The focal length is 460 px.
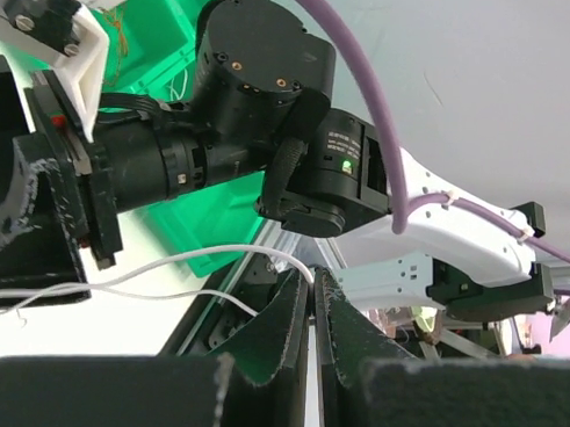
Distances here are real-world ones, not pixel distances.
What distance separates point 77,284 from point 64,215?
0.183 ft

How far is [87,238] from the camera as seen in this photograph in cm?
24.5

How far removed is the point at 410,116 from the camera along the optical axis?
2.467ft

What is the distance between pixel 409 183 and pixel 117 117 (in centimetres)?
19.3

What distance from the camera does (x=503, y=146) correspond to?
0.722 meters

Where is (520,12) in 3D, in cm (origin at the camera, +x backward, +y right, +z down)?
(-59.8, 32.0, -27.4)

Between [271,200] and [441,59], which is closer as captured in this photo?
[271,200]

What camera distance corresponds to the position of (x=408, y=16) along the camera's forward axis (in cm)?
65.9

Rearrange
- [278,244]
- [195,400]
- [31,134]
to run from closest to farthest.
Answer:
1. [195,400]
2. [31,134]
3. [278,244]

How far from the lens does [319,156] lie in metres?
0.284

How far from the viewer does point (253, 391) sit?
0.137 feet

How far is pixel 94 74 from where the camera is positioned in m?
0.208

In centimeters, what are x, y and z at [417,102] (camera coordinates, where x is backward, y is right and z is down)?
(-73.2, 21.6, -18.1)

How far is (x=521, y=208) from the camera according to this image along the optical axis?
41.4cm

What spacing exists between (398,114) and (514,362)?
76.7cm

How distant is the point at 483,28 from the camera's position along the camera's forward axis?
628 millimetres

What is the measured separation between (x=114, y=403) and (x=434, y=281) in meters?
0.479

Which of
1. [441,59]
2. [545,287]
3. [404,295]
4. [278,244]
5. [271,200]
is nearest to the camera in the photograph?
[271,200]

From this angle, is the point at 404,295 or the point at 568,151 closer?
the point at 404,295

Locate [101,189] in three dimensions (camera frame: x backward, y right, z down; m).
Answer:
(-0.229, -0.090, -0.012)

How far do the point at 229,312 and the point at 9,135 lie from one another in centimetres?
47.2

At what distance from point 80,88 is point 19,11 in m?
0.038

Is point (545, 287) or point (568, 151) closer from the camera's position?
point (545, 287)
